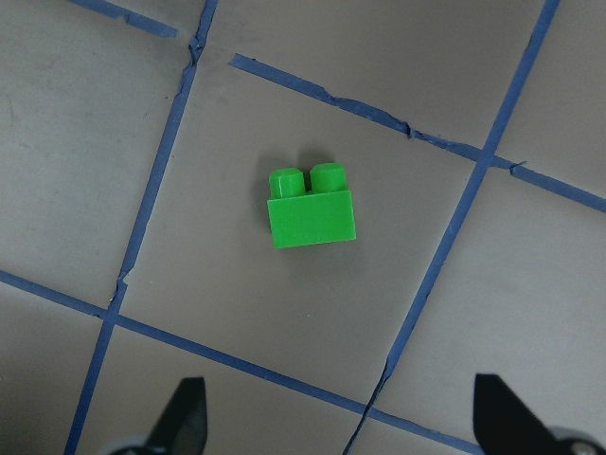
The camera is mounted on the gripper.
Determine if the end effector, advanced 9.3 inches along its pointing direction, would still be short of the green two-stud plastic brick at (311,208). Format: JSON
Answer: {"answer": false}
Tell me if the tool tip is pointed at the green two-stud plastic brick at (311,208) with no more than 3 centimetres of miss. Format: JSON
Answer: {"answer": false}
